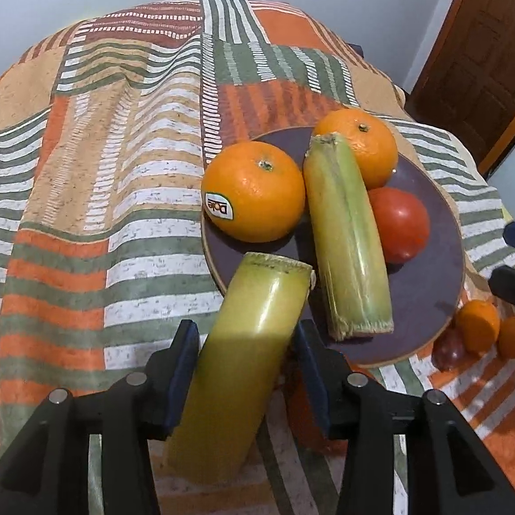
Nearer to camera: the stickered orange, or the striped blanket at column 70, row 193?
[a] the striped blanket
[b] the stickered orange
b

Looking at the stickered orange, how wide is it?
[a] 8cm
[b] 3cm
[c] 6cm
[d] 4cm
c

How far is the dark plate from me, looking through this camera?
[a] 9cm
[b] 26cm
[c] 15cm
c

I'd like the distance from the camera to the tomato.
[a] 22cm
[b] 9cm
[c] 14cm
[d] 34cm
c

